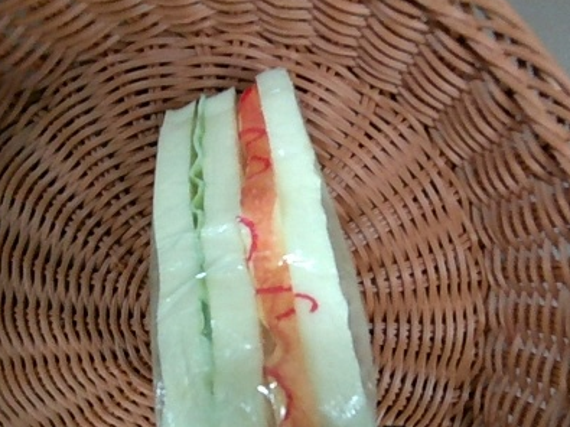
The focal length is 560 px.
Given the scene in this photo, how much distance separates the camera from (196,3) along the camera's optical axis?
20.1cm

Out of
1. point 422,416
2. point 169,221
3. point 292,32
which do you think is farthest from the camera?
point 422,416

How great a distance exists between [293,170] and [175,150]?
0.131 feet

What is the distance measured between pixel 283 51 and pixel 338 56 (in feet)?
0.07

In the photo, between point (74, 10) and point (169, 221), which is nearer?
point (169, 221)

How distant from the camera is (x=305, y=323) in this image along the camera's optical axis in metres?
0.13

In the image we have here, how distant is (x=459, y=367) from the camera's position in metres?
0.22

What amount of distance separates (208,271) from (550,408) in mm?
136

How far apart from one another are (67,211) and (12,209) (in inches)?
0.88

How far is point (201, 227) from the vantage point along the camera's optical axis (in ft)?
0.48

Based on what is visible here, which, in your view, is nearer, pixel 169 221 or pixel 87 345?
pixel 169 221

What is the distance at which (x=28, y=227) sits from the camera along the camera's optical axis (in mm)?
226

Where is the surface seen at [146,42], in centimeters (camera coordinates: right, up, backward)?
(-5.1, 6.4, -21.2)

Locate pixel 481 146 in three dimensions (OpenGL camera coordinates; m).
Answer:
(0.070, 0.024, -0.196)

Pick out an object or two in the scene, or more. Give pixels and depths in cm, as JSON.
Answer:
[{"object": "sandwich", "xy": [260, 352], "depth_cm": 12.8}]

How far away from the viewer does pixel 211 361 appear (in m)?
0.13

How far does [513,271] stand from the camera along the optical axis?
8.11 inches

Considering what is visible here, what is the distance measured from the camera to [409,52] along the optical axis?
7.40 inches
